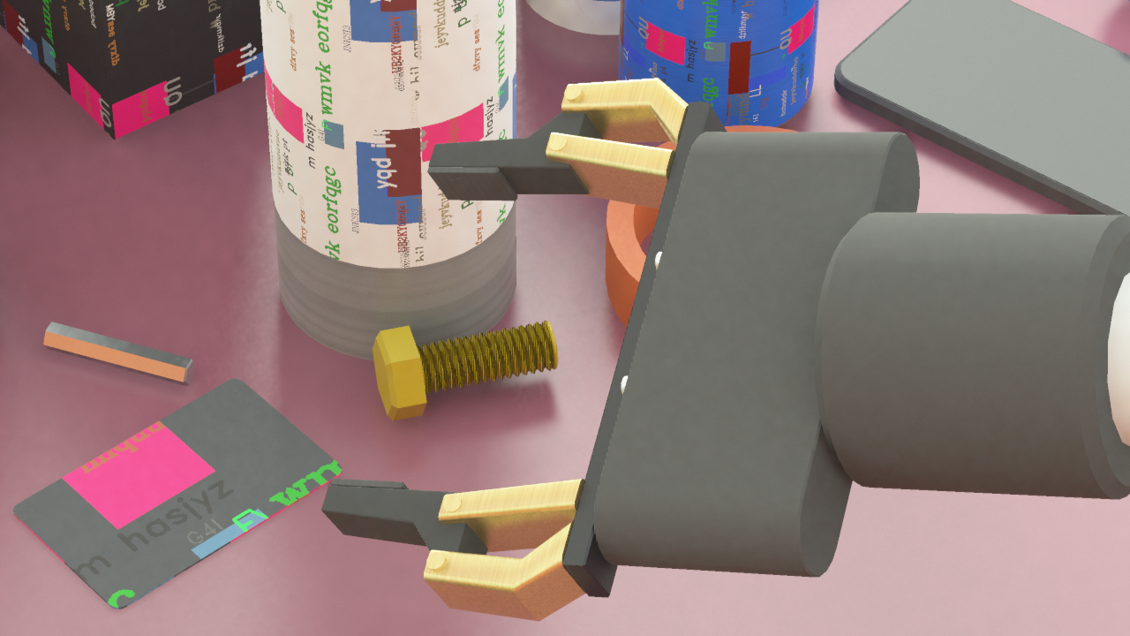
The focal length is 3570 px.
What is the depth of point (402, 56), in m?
1.031
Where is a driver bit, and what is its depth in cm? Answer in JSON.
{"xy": [119, 353], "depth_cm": 110.8}
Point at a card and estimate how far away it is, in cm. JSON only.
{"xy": [177, 493], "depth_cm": 107.4}
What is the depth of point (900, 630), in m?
1.037
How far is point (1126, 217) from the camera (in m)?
0.798
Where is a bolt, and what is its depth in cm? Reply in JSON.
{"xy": [455, 362], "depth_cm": 109.2}
